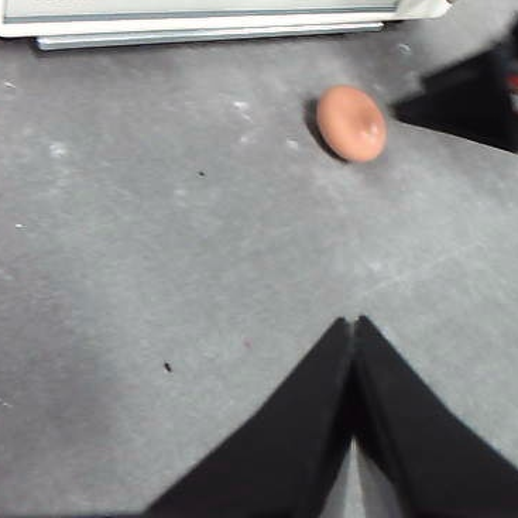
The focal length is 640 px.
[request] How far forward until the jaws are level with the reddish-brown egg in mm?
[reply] ~322 millimeters
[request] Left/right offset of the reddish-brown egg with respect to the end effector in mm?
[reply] 3 millimeters left
